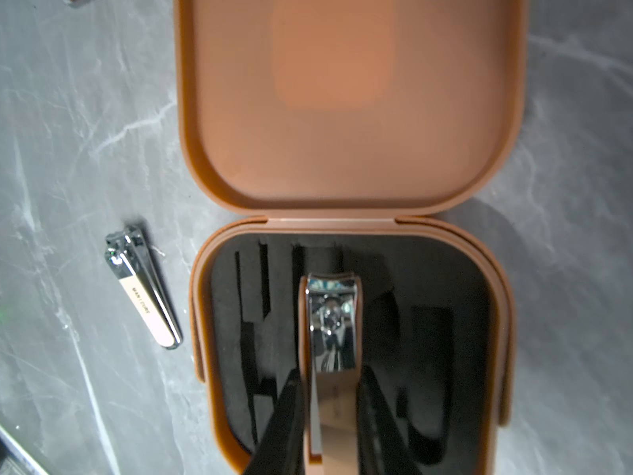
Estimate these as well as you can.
the clipper near (331, 321) camera depth: 0.080 meters
which farther the surface at (191, 105) vs the surface at (46, 410): the surface at (46, 410)
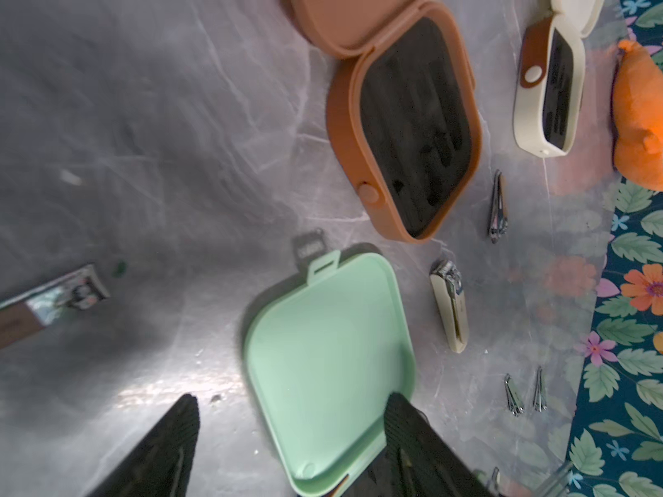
the lid near (326, 352) camera depth: 0.164 meters
which farther the brown case near (350, 149) vs the surface at (84, 438): the brown case near (350, 149)
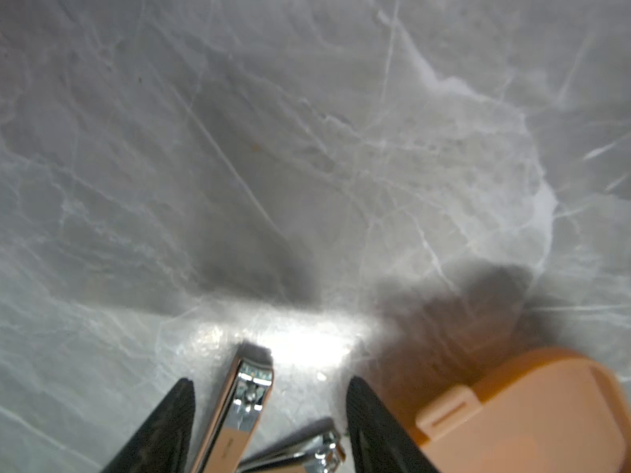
the copper-toned metal clipper near (242, 413) camera depth: 0.116 meters
which farther the surface at (344, 16) vs the table near (300, 343): the table near (300, 343)
